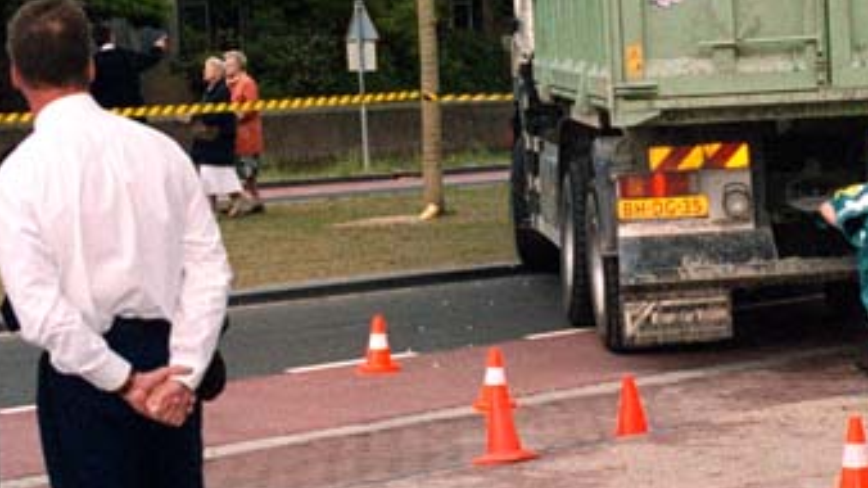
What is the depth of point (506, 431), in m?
11.69
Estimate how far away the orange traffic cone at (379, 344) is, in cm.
1532.0
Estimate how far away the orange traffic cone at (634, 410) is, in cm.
1232.0
